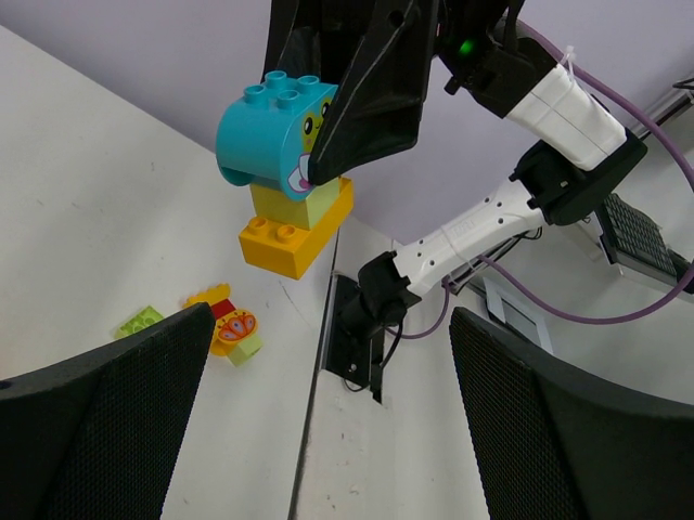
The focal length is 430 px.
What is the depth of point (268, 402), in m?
0.527
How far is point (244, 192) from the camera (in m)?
0.767
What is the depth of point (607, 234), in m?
0.661
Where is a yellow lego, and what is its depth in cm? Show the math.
Position in the image: (305, 213)
Endpoints: (255, 208), (333, 203)
Span in pixels = √((333 − 255)² + (208 − 203)²) = 78 px
Actual span ≈ 3.9 cm
Depth = focal length × actual span / span in pixels = 430 × 3.9 / 78 = 21.5 cm
